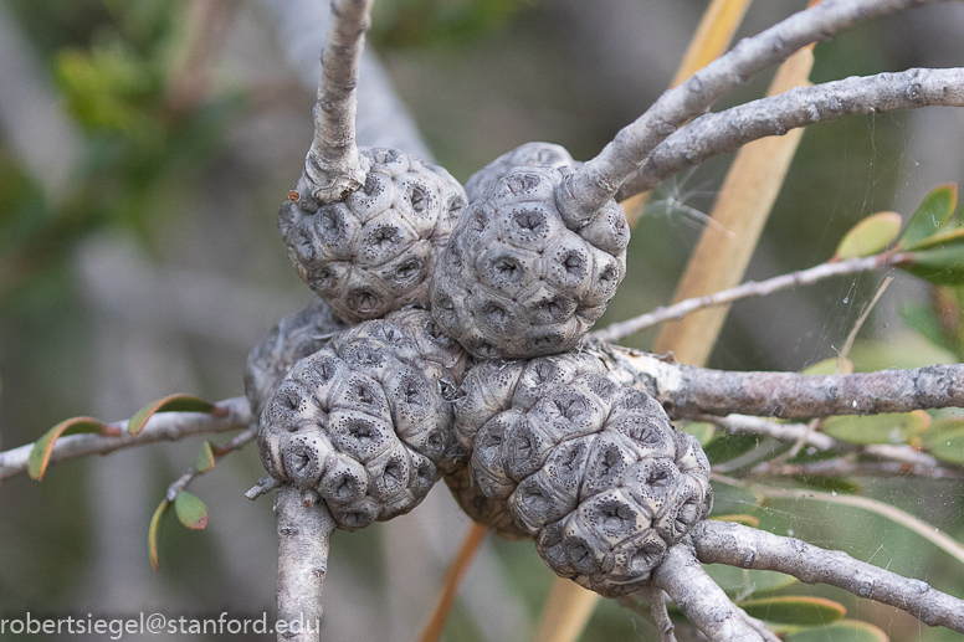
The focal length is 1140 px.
1. Is the dry yellow grass blade seen at <733, 227> more in the foreground than the surface at <534, 486>?
no
2. Is the thin twig seen at <748, 293> more in the foreground than the gray seed pod seen at <582, 467>?
no
3. Is the green leaf seen at <878, 427> more in the foreground than the surface at <304, 549>?
no
